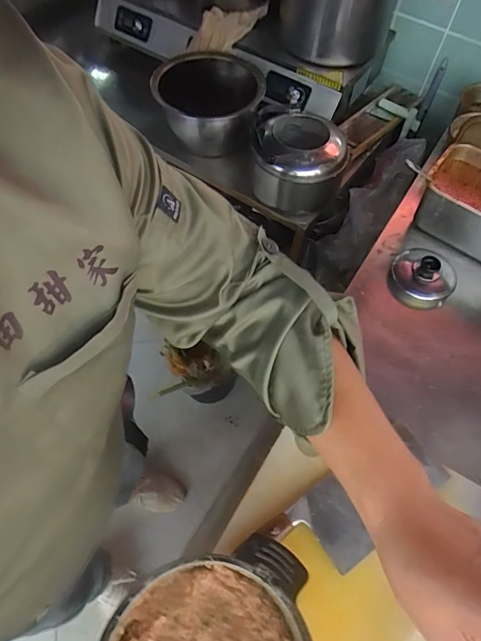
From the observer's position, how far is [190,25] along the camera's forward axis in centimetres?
117.9

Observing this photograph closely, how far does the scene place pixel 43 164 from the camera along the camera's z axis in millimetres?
207

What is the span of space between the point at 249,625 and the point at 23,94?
531 millimetres

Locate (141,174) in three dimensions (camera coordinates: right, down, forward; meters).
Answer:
(-0.067, -0.099, 0.284)

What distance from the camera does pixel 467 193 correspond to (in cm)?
84.5

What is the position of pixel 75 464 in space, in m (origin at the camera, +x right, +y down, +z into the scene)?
(-0.112, 0.097, 0.285)

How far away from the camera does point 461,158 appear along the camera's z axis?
2.873 feet

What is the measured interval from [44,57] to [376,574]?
690 mm

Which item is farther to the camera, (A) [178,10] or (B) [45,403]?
(A) [178,10]

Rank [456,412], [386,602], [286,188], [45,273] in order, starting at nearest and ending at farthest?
[45,273] → [386,602] → [456,412] → [286,188]

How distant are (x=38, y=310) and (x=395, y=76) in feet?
4.556

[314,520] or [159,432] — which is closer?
[314,520]

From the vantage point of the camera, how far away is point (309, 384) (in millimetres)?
326

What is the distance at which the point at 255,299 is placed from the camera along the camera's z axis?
0.354m

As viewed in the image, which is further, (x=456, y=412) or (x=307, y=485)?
(x=456, y=412)

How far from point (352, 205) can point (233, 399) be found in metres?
0.768

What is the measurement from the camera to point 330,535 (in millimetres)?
615

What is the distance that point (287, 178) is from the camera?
3.133 ft

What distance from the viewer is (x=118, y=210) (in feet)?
0.780

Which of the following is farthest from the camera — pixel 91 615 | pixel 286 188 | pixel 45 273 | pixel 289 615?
pixel 91 615

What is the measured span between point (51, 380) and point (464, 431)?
2.284ft

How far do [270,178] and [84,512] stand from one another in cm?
81.9

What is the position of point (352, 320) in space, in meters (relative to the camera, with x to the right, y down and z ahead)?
(0.101, 0.000, 0.381)
